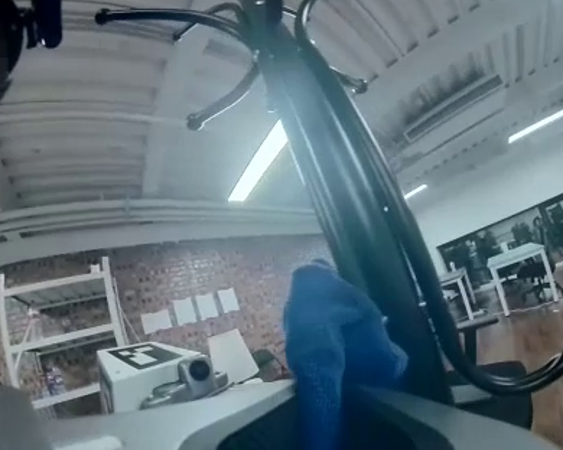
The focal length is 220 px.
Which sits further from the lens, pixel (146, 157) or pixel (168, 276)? Pixel (168, 276)
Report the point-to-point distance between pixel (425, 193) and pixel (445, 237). ~3.4 ft
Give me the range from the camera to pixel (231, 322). ~8.3 ft
